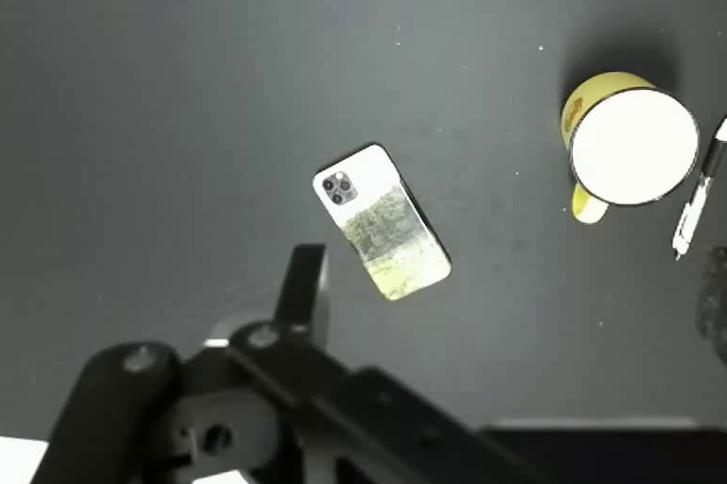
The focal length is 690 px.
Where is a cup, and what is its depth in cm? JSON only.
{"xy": [630, 145], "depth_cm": 52.6}
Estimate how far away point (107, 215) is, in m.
0.683
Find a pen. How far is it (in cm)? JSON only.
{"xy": [702, 187], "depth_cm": 62.3}
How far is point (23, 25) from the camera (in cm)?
61.7
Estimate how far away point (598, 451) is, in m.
0.092
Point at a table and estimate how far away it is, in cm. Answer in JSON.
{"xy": [137, 36], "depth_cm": 61.3}
